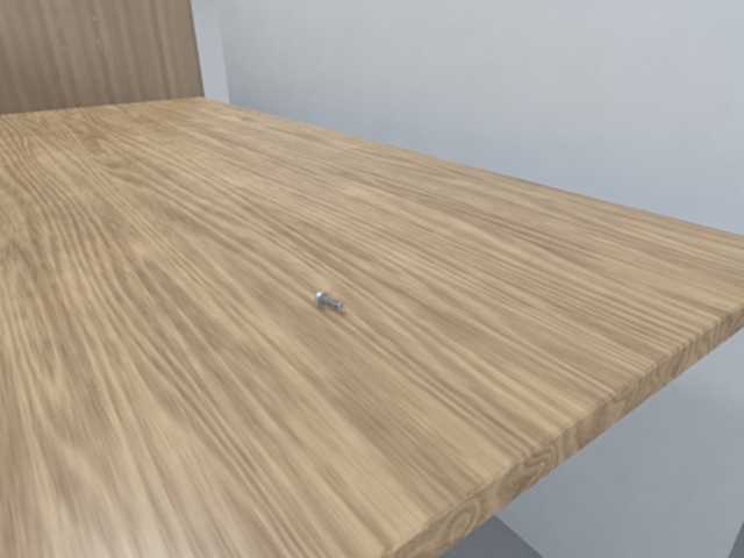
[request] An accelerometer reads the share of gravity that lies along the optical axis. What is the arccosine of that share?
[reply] 64°
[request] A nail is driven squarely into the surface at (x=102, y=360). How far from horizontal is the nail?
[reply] 90°
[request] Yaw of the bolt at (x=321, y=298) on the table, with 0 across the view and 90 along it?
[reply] 38°
